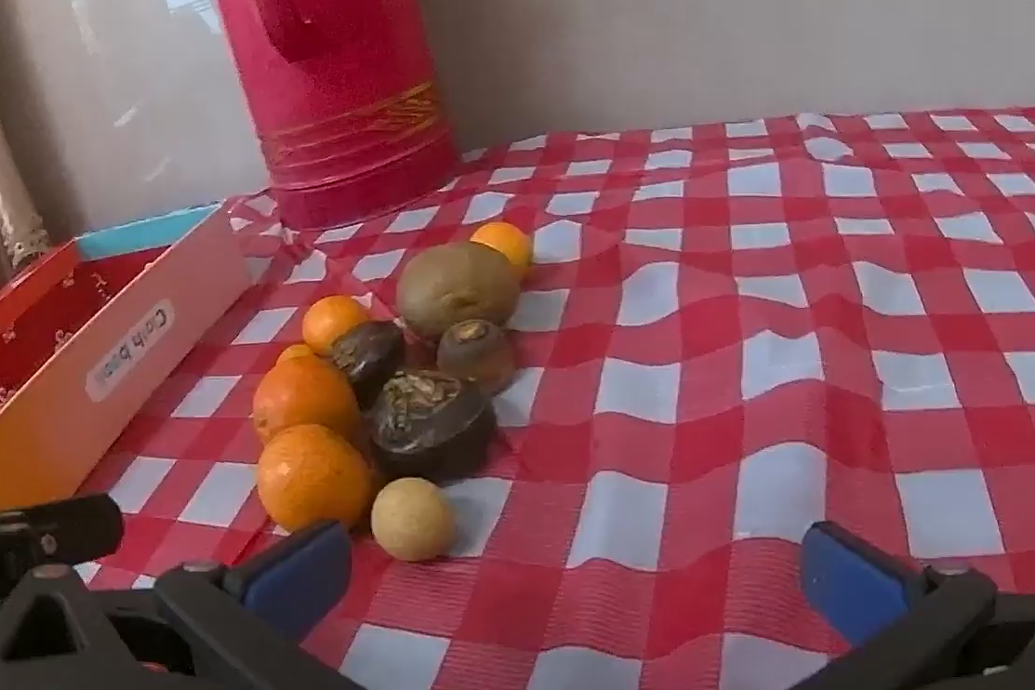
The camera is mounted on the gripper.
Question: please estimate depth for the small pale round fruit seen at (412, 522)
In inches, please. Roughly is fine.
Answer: Looks like 8 inches.

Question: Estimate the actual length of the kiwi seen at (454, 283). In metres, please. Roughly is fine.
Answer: It comes to about 0.06 metres.

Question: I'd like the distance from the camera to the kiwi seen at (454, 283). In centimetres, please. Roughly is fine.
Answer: About 29 centimetres from the camera.

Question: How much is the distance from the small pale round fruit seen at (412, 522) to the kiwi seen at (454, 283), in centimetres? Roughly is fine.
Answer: Around 12 centimetres.

